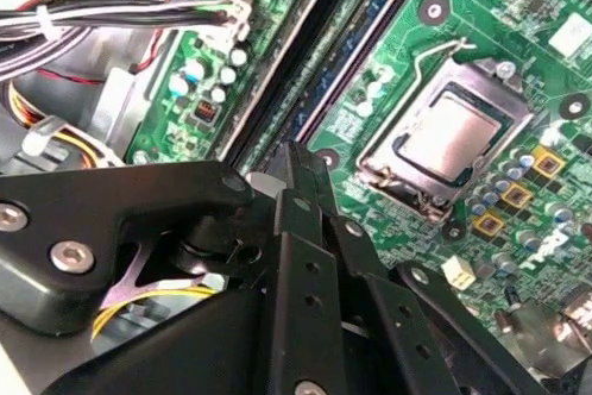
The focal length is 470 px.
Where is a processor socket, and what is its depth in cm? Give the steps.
Location: (434, 145)
Edge pixels: (388, 197), (495, 77)
Apparent span = sqrt((495 - 388)^2 + (197 - 77)^2) = 161 px
True span ≈ 6.7 cm
Distance = focal length * true span / apparent span = 470 * 6.7 / 161 = 19.6 cm
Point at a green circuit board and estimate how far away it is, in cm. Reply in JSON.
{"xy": [587, 66], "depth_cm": 18.6}
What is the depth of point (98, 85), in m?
0.217
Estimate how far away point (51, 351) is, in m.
0.072
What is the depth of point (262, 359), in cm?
7.2
